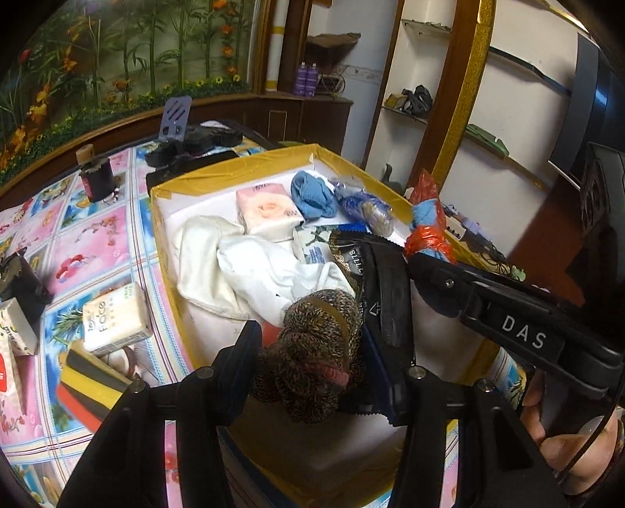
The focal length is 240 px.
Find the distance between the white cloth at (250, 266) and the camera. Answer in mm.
Looks like 165 millimetres.

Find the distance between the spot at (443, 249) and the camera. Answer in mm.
Looks like 152 millimetres.

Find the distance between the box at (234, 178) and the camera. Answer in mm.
Looks like 278 millimetres.

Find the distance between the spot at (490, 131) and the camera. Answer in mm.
Looks like 767 millimetres.

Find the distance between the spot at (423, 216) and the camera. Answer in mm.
Looks like 166 millimetres.

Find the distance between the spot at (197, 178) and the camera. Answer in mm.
Looks like 248 millimetres.

